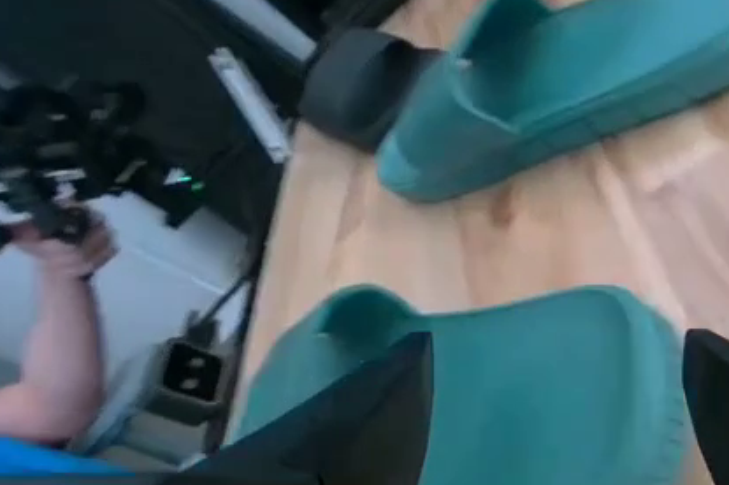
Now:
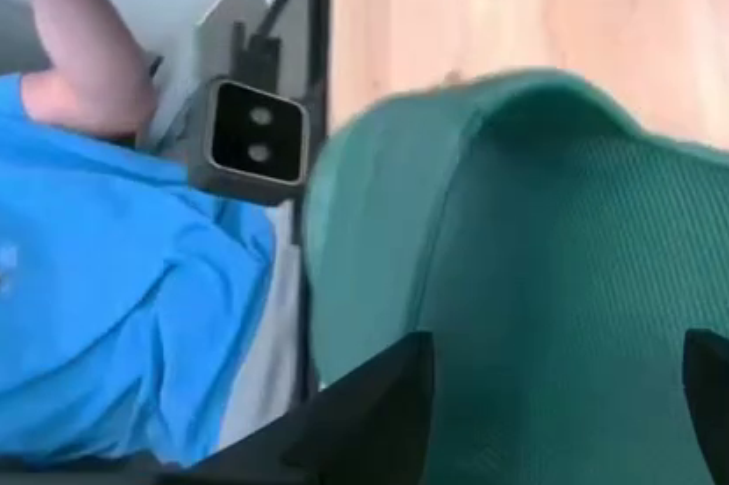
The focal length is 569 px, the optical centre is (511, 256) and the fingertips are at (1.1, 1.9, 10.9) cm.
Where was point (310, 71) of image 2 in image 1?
[234, 341]
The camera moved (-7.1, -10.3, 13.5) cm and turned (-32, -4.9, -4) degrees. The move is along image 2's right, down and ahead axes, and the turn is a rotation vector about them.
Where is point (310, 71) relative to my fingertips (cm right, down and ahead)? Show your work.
Same point in image 1: (234, 341)
Lens distortion: small
With the camera's turn undone = (234, 341) rotated by (32, 4.9, 4) degrees = (278, -8)
Shift in y = -8 - 71 = -79 px
Pixels from centre = -8 - 256 = -264 px
Depth = (focal length * move down - pixels from centre * move ahead) / shift = (569 * (-10.3) - (-264) * 13.5) / (-79) = (-5860.7 - (-3564)) / (-79) = -2296.7 / (-79) = 29.1 cm
Right of the camera = (x - centre x) * depth / focal length = (310 - 511) * 29.1 / 569 = -10.3 cm
Down from the camera = (y - centre y) * depth / focal length = (71 - 256) * 29.1 / 569 = -9.5 cm
From the fingertips = (right, down, depth) - fingertips = (-10.3, -9.5, 29.1) - (1.1, 1.9, 10.9) = (-11.4, -11.4, 18.2) cm
Between the fingers? no
